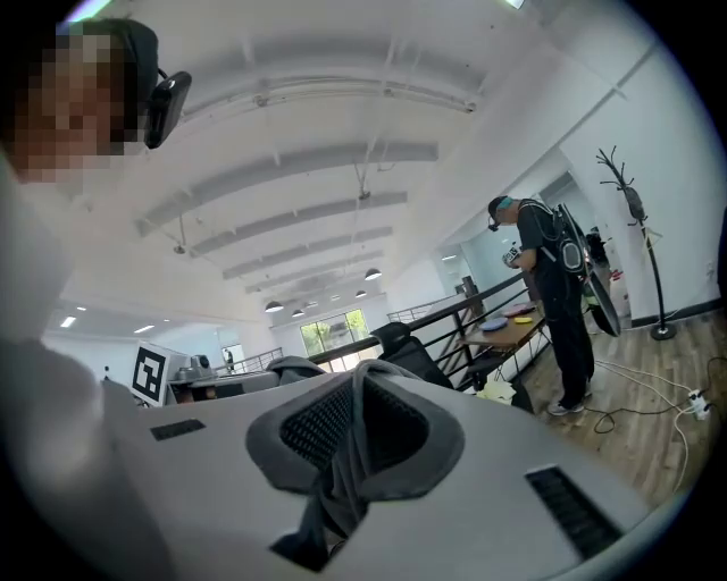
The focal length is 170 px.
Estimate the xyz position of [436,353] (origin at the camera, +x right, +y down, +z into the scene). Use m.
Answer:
(0.748, 0.657, 1.512)

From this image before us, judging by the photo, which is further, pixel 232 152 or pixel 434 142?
pixel 434 142

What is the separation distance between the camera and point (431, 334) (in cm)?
162.8

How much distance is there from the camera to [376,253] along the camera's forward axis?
6.531 metres

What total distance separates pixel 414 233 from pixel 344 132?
3.257 meters

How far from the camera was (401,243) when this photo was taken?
5496mm

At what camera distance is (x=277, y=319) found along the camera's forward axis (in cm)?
705.8

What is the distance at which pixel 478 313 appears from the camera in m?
3.059

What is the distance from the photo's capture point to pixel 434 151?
8.739 feet

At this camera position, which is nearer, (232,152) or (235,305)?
(232,152)

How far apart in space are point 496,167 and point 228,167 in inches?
152.62

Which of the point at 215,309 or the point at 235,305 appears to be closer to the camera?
the point at 215,309

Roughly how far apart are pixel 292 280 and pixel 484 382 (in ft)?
19.786

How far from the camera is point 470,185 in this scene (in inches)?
93.07

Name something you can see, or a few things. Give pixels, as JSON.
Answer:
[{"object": "coat stand", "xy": [635, 204]}, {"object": "person", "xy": [557, 308]}]

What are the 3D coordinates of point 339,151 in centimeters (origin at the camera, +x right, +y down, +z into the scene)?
(-32.8, -215.3, 230.7)

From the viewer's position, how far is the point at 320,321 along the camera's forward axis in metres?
7.187

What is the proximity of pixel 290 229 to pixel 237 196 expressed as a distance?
154.7 cm
